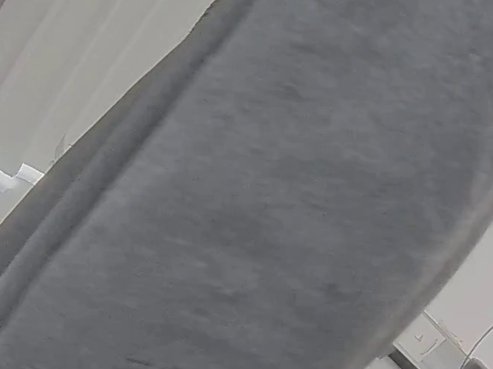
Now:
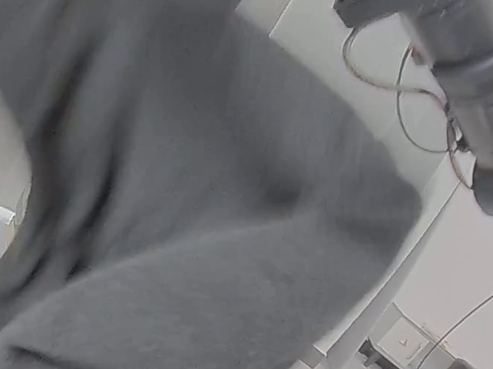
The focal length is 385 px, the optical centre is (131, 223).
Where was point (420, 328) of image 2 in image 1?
[437, 324]
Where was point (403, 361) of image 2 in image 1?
[416, 357]
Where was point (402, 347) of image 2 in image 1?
[417, 342]
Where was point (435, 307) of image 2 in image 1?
[454, 304]
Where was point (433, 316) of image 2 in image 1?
[451, 313]
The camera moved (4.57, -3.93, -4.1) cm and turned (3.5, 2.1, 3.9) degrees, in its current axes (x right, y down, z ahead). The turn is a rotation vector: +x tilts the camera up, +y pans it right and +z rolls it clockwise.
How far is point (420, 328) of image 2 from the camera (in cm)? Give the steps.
Same point in image 1: (437, 324)
Lens distortion: too large to triangulate
Estimated depth ≈ 201.2 cm
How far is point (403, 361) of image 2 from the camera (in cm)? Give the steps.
Same point in image 1: (416, 357)
Lens distortion: too large to triangulate
Estimated depth ≈ 210.2 cm
